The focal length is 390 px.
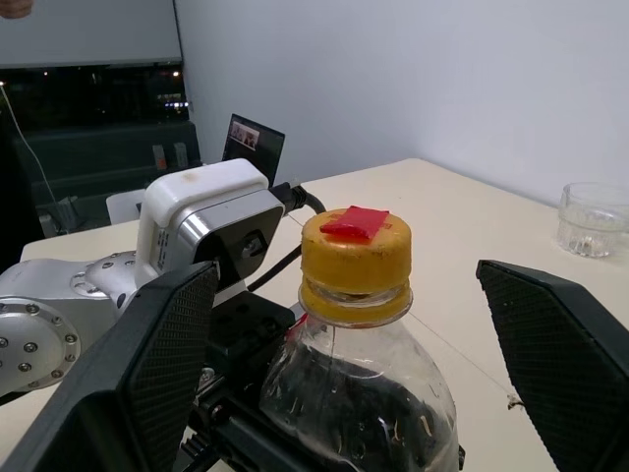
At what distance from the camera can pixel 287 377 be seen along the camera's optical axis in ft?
0.40

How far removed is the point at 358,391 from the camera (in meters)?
0.11

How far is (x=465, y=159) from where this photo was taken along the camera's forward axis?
771 millimetres

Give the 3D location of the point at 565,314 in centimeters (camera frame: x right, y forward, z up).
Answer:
(4.6, 6.9, -1.4)

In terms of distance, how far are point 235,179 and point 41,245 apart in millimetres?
599

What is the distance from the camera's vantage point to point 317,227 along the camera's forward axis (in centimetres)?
9.4

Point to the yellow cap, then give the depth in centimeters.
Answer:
(355, 258), 8.6 centimeters

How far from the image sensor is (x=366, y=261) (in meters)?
0.09

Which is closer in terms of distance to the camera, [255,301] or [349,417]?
[349,417]

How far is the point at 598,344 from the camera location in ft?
0.20

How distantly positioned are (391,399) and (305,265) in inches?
1.86

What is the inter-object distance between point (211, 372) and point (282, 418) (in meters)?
0.04

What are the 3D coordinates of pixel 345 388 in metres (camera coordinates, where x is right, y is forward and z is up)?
(0.010, 0.109, -0.043)

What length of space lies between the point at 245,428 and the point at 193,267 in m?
0.07

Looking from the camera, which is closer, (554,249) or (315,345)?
(315,345)

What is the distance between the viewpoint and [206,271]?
0.09 meters

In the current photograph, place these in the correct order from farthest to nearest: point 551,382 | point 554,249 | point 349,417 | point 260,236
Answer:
point 554,249 > point 260,236 > point 349,417 > point 551,382

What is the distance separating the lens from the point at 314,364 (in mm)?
112
